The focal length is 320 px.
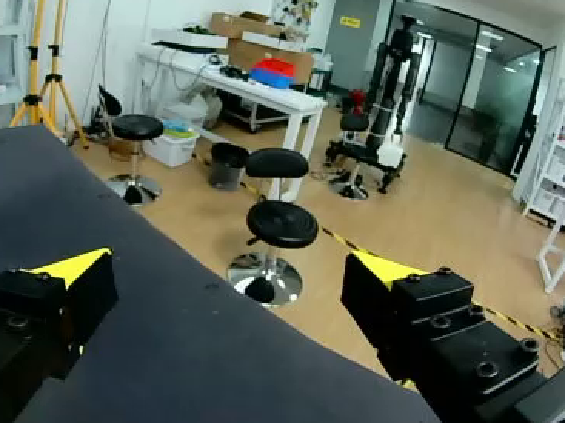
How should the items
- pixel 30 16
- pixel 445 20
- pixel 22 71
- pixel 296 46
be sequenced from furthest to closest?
pixel 445 20
pixel 296 46
pixel 22 71
pixel 30 16

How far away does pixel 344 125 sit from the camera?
270.4 centimetres

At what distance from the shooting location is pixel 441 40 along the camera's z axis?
445.6 cm

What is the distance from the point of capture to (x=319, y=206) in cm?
244.1

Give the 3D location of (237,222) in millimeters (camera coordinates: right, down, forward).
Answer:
(-269, 67, 1967)

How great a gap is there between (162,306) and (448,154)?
5.34 meters

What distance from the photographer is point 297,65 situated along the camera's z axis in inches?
122.33

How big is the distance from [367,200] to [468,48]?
12.347 ft

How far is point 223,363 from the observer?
355 millimetres

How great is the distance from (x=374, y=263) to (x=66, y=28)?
2.62m

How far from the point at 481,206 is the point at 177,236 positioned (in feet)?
10.42

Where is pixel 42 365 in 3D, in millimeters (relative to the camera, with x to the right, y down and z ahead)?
(-55, 42, 57)

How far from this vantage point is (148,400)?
0.28 metres

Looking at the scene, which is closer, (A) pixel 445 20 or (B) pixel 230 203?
(B) pixel 230 203

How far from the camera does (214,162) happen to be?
2.15 meters

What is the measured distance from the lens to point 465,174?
161.05 inches

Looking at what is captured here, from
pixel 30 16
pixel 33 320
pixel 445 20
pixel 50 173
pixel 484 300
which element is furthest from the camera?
pixel 445 20

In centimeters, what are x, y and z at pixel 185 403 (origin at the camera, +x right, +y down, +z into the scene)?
(-9.2, 21.4, 29.6)

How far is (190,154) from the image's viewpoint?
2.43 meters

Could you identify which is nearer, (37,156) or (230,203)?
(37,156)

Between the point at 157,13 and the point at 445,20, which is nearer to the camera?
the point at 157,13

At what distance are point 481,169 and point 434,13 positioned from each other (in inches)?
106.21

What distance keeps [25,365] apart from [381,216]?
2.63m
